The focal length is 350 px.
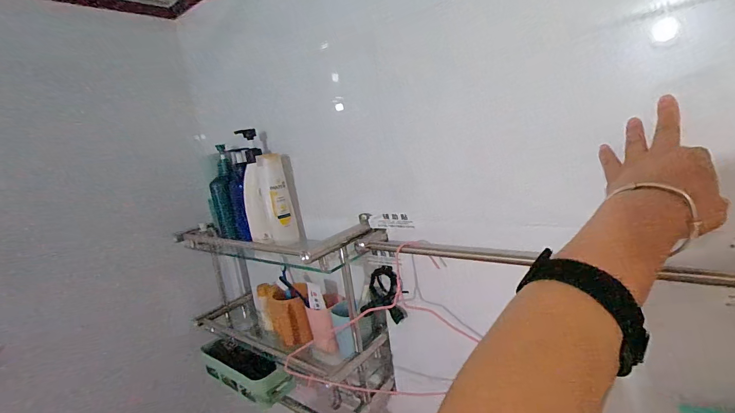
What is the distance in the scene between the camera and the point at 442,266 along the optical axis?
0.56 metres

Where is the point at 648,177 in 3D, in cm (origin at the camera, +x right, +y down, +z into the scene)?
(22.6, -2.3, 28.5)

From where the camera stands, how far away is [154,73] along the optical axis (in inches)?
29.63

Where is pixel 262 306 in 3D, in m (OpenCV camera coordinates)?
(-0.239, 0.227, 0.807)

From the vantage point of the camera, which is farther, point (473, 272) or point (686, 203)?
point (473, 272)

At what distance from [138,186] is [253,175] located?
200 mm

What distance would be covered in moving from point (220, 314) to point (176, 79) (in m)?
0.56

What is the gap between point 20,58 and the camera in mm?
528

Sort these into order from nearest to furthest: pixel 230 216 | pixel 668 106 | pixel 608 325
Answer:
pixel 608 325
pixel 668 106
pixel 230 216

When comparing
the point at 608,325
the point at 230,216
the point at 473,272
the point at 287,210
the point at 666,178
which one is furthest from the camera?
the point at 230,216

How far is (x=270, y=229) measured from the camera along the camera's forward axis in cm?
72.2

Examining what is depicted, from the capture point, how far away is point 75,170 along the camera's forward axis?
49.9cm

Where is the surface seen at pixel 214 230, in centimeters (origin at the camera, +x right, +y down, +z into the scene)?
(-36.2, 5.6, 83.8)

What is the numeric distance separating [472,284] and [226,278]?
64.9 centimetres

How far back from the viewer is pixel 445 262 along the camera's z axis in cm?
55.7

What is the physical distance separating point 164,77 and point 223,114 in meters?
0.15

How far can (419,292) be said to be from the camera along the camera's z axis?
1.984 feet

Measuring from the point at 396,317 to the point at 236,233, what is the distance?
1.367ft

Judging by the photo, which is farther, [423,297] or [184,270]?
[184,270]

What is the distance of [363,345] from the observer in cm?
66.5

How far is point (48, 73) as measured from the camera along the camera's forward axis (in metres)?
0.56

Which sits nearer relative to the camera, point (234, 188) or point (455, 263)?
point (455, 263)

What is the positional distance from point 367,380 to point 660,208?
22.09 inches
